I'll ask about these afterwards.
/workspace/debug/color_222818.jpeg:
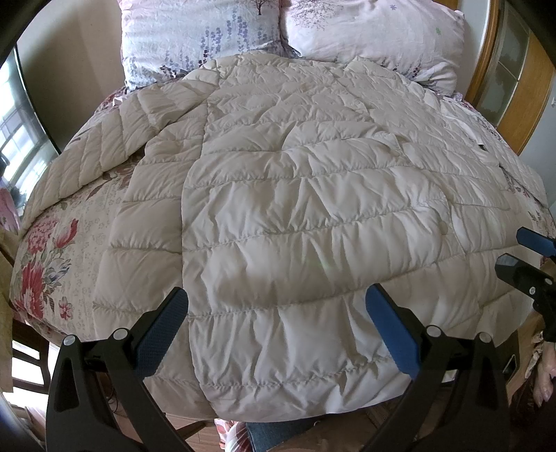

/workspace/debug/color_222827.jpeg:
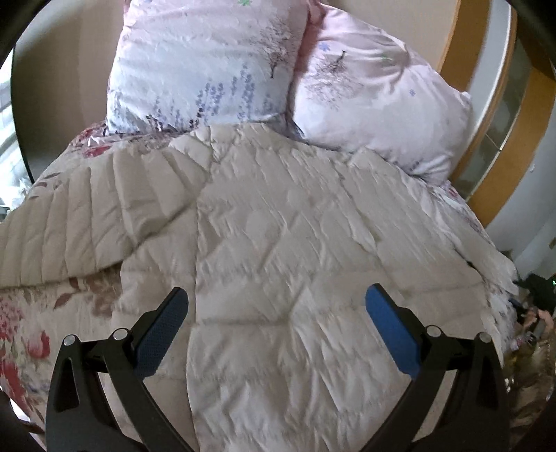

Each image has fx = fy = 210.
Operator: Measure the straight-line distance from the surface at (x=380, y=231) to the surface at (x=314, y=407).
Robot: Around 22.9cm
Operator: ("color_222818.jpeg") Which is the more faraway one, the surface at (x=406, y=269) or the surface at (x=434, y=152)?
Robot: The surface at (x=434, y=152)
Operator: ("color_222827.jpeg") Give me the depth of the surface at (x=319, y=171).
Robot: Around 33.2cm
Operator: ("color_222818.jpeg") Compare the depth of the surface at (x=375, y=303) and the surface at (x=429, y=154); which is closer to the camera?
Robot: The surface at (x=375, y=303)
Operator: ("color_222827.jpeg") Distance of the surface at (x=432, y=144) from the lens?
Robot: Around 38.9cm
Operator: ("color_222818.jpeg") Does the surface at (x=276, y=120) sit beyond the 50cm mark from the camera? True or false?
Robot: False
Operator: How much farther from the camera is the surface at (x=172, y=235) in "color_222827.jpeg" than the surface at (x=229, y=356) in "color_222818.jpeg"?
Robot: 9.2cm
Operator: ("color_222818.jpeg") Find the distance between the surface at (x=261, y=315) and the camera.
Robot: Around 11.2cm
